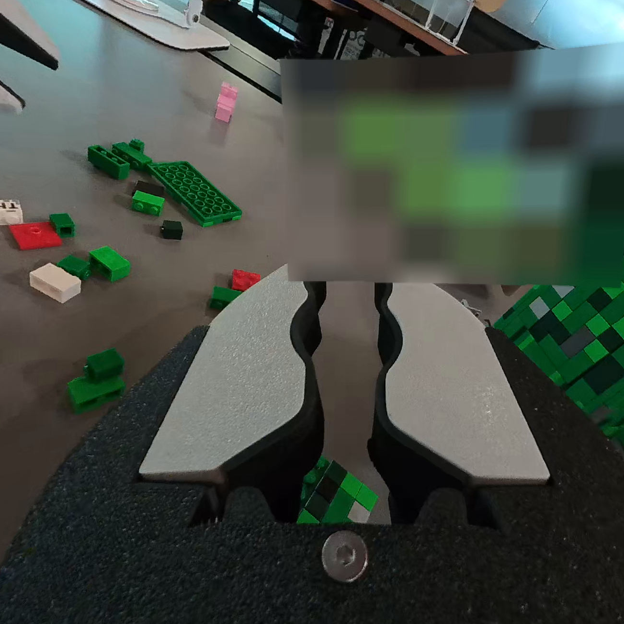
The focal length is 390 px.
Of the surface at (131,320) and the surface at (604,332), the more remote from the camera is the surface at (131,320).
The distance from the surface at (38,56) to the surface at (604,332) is 0.273 meters.
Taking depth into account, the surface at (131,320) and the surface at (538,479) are 0.177 meters apart.
